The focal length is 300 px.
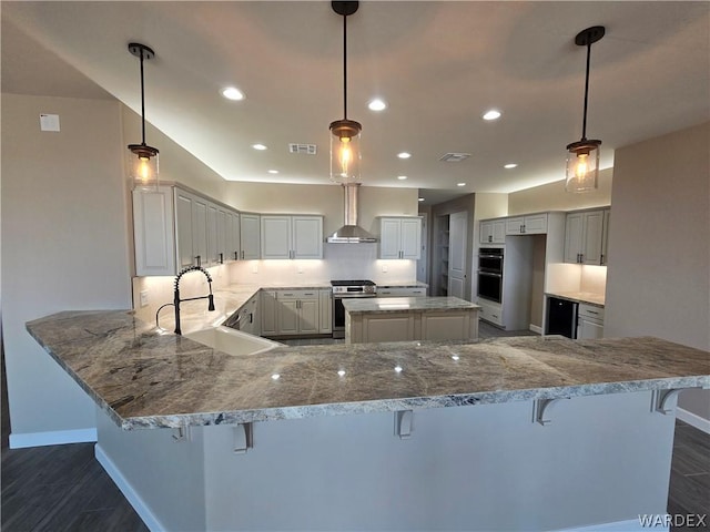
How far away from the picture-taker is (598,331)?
12.9ft

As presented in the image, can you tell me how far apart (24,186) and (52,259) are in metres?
0.56

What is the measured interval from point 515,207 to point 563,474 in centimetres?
586

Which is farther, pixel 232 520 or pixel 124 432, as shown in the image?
pixel 124 432

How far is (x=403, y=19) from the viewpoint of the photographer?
4.83 feet

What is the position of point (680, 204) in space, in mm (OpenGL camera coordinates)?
(3108, 588, -2820)

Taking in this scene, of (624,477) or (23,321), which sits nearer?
(624,477)

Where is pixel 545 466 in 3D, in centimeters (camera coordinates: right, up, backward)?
(99, -105, -154)

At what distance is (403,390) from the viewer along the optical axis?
105cm

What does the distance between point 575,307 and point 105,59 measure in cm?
568

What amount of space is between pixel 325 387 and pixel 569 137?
3.59 metres

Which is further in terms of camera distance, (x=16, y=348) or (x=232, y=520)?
(x=16, y=348)

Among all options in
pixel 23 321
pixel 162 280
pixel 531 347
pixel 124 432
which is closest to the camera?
pixel 531 347

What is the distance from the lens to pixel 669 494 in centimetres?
202

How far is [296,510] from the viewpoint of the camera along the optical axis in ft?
4.39

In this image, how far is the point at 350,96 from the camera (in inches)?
88.6

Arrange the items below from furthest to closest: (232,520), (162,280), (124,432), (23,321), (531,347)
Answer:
(162,280)
(23,321)
(124,432)
(531,347)
(232,520)

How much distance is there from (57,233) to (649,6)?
12.7 feet

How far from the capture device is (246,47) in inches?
66.4

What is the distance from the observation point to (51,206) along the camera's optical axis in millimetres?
2232

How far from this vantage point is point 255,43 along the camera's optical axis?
65.4 inches

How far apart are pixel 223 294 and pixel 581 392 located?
4.31 meters

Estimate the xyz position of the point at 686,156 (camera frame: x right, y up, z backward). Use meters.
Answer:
(3.12, 1.03, -2.79)
